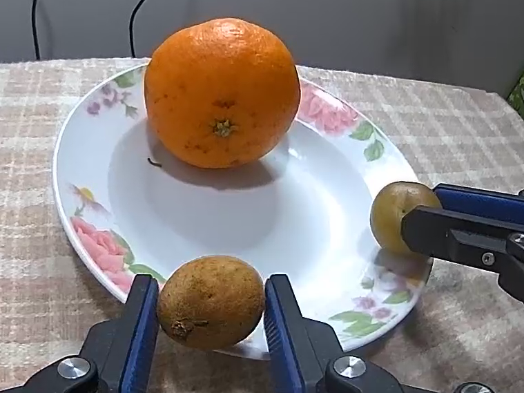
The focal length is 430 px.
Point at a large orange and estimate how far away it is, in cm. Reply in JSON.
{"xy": [221, 85], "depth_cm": 17.4}
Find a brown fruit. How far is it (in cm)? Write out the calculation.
Position in the image: (213, 300)
Edge pixels: (158, 302), (264, 302)
Apparent size = 264 - 158 = 106 px
Physical size ≈ 2.8 cm
Depth = focal length × physical size / apparent size = 430 × 2.8 / 106 = 11.4 cm
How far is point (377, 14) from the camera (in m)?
0.519
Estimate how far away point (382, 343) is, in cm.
17.3
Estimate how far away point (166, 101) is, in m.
0.183
